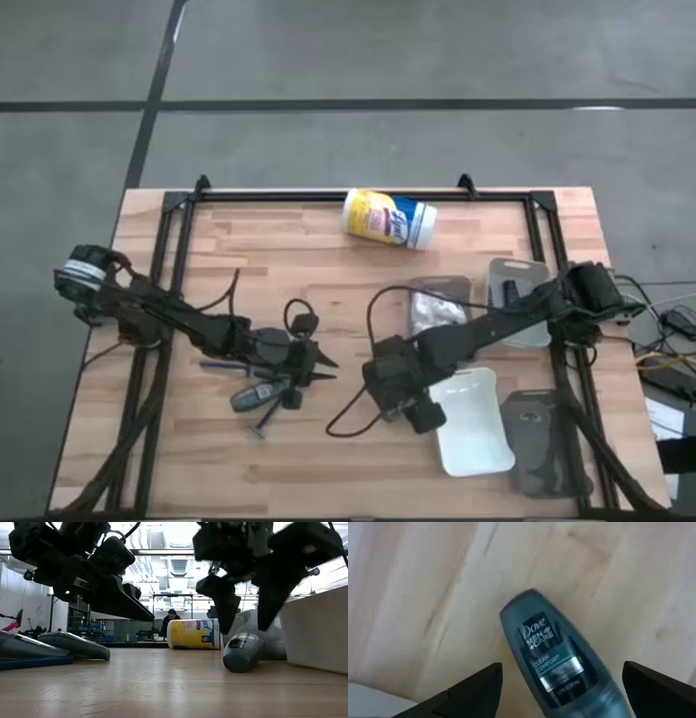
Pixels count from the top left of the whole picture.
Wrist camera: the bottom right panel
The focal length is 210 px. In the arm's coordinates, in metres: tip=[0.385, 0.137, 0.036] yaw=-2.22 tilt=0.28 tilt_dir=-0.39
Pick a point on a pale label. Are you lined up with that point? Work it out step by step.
Pale label: pixel (558, 668)
Going straight down, the gripper lands at: (567, 671)
Offset right in the image ~ -0.005 m
Offset up in the image ~ 0.001 m
Image right, in the arm's axes = (cos(yaw), sin(yaw)) = (cos(-2.22), sin(-2.22)) = (-0.605, -0.797)
Image up, in the arm's axes = (-sin(yaw), cos(yaw)) = (0.797, -0.605)
Move = offset right * image right + offset up * image up = -0.005 * (-0.605, -0.797) + 0.001 * (0.797, -0.605) = (0.004, 0.003) m
Goal = tip + move = (0.385, 0.137) + (0.004, 0.003) = (0.389, 0.140) m
Length of the move = sqrt(0.004**2 + 0.003**2) = 0.005 m
Lined up (within 0.02 m)? 0.005 < 0.02, so yes
